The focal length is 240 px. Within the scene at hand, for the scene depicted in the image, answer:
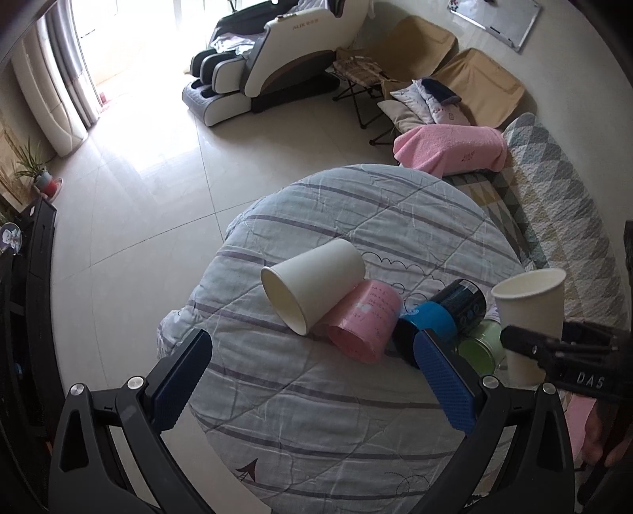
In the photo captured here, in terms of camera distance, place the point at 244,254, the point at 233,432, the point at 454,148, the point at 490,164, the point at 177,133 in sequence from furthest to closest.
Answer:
the point at 177,133, the point at 490,164, the point at 454,148, the point at 244,254, the point at 233,432

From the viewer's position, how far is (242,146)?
1.300 meters

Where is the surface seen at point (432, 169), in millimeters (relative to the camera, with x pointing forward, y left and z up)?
(753, -435, 325)

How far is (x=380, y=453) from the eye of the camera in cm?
20.5

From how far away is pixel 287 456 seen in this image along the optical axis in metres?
0.196

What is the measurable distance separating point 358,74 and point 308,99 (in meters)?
0.499

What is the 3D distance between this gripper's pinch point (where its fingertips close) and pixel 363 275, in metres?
0.127

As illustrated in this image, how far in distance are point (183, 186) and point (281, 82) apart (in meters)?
0.924

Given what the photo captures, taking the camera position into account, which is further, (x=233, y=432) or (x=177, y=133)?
(x=177, y=133)

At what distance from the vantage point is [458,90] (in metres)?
0.994

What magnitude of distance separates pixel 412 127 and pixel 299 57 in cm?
85.7

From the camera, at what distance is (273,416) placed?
214mm

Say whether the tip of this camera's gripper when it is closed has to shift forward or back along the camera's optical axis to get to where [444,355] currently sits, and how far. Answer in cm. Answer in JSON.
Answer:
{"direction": "back", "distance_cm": 4.9}

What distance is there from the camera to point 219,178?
3.898ft

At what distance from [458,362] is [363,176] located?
0.319 meters

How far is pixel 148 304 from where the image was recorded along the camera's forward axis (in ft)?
2.937

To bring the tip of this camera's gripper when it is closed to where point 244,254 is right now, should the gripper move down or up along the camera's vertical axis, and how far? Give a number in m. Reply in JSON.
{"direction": "up", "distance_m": 0.041}

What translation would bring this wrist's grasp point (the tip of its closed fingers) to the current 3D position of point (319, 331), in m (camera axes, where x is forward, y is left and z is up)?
(0.125, -0.010, -0.042)

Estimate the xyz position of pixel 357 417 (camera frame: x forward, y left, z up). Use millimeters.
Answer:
(223, -51, -172)

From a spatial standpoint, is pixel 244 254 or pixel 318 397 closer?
pixel 318 397

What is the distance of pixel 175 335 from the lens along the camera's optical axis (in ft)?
0.810

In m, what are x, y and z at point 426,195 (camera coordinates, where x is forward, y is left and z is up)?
(0.352, -0.187, 0.105)

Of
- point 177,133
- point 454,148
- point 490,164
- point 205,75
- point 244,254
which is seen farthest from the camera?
point 177,133

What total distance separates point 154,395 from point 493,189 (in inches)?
54.02

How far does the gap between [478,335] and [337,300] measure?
180 mm

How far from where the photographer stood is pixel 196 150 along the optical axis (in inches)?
49.42

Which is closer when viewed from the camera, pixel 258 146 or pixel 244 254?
pixel 244 254
